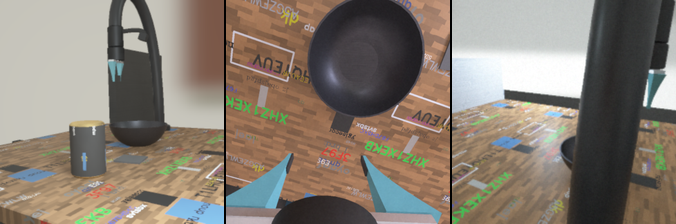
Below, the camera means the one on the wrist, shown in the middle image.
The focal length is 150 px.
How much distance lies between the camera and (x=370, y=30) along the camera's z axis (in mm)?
284

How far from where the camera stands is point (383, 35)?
28.6 centimetres

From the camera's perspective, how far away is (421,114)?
35.4 cm

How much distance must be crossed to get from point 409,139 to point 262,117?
344 millimetres

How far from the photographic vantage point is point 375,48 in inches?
11.87

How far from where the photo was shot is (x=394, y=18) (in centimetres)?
25.3

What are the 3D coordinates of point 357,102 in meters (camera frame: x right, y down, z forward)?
(0.039, -0.018, 0.309)

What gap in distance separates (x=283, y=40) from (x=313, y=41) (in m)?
0.090

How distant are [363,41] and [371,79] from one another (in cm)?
7.4

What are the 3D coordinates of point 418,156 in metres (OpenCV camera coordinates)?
(0.194, 0.109, 0.390)

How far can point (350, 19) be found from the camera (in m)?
0.262

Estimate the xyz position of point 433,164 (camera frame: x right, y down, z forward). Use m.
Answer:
(0.234, 0.130, 0.398)

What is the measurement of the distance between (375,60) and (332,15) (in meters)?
0.117

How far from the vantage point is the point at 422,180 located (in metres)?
0.414

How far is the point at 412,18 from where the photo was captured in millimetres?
235

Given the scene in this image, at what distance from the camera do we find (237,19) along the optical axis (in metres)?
0.279
